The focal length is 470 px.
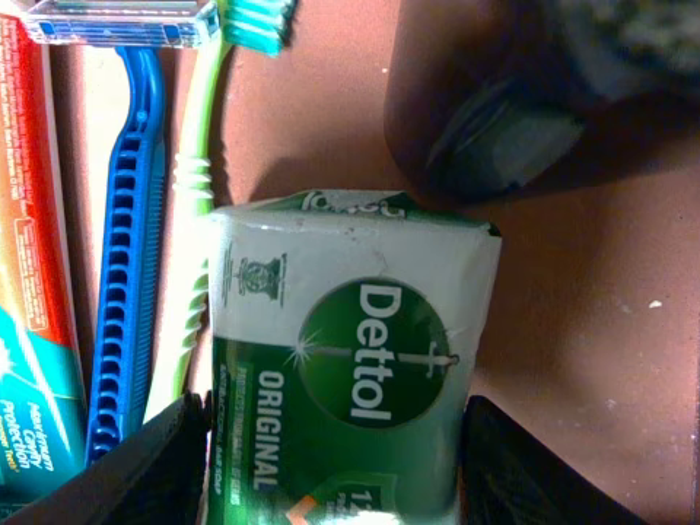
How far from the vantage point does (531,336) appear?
11.3cm

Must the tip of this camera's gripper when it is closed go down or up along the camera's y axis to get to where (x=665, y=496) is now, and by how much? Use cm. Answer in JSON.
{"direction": "down", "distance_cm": 2.2}

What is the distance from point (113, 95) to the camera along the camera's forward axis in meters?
0.110

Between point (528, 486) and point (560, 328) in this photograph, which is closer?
point (528, 486)

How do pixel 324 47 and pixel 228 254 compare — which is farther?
pixel 324 47

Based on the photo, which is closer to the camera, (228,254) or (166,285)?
(228,254)

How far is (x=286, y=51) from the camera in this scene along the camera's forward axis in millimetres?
109

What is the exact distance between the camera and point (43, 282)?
0.344 feet

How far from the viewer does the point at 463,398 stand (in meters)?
0.085

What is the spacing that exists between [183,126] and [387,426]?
7.9 centimetres

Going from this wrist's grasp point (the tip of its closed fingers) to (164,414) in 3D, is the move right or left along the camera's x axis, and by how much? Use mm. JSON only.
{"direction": "left", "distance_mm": 28}

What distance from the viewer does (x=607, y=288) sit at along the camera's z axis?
11.1cm

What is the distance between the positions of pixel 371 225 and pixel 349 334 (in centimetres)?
1.9

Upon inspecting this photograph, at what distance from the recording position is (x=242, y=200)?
112 mm

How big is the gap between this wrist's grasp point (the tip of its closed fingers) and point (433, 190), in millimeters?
57

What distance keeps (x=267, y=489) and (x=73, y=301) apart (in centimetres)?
7.0

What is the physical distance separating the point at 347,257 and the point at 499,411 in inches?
1.57

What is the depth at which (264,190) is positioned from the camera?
11.2 cm

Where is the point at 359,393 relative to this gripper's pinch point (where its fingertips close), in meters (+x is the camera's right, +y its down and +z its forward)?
(0.005, -0.012, -0.014)

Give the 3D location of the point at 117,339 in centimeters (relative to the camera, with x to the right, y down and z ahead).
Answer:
(-5.6, 1.8, 11.1)

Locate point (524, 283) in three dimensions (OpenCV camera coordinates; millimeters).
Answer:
(41, 5, 112)

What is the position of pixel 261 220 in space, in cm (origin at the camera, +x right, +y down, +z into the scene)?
(-1.5, -0.7, 7.8)

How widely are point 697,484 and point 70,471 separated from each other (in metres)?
0.150

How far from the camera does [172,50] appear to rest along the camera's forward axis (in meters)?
0.107

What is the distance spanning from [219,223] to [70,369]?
0.062 m
